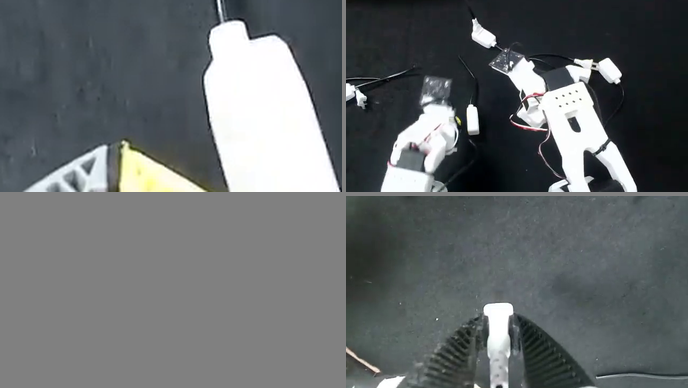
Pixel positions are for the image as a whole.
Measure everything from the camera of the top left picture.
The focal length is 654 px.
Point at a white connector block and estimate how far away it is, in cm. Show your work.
Pixel: (273, 136)
Edge pixels: (217, 146), (315, 115)
Size in the image = √((315 − 217)² + (146 − 115)²) = 103 px
Real size ≈ 2.6 cm
Distance = focal length × real size / size in the image = 654 × 2.6 / 103 = 16.5 cm
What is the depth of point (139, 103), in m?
0.189
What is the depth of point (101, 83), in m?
0.191
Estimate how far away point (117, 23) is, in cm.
19.5
